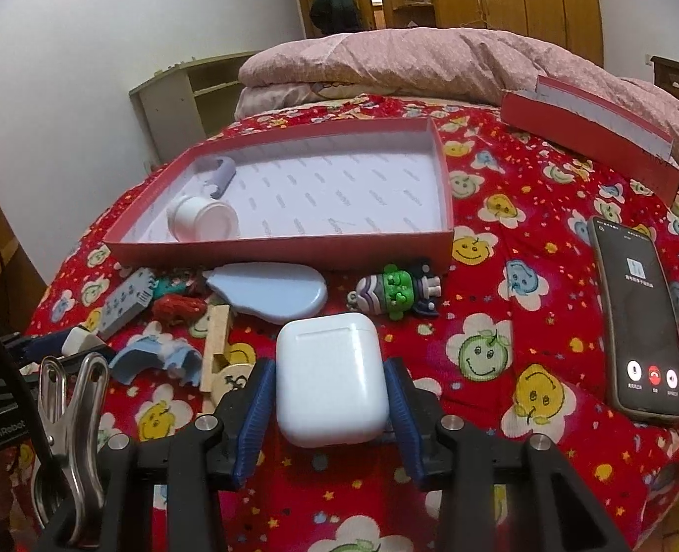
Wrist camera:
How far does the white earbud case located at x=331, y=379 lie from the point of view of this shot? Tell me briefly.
It's about 10.7 cm away.
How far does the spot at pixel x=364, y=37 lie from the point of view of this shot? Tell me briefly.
It's about 69.3 cm away.
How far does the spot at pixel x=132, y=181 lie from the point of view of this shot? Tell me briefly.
It's about 124.6 cm away.
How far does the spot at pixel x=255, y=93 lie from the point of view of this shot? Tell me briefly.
It's about 78.9 cm away.
